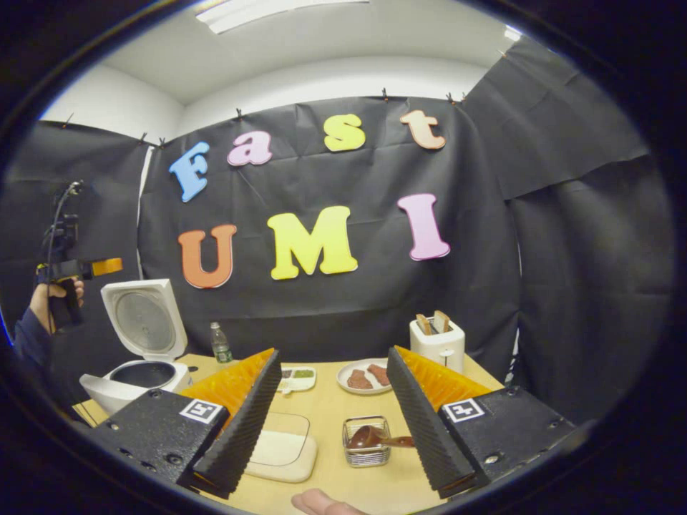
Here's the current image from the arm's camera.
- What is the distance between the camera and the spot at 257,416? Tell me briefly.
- Around 82 millimetres.
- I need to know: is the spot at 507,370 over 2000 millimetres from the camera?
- No
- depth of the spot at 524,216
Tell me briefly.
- The depth is 746 millimetres.
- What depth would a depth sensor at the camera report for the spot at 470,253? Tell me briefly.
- 873 millimetres, roughly.
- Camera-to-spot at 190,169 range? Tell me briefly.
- About 923 millimetres.
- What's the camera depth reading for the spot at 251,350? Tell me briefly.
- It's 858 millimetres away.
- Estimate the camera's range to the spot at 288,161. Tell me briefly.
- Roughly 960 millimetres from the viewpoint.
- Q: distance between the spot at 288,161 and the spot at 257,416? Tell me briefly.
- I'd say 1086 millimetres.
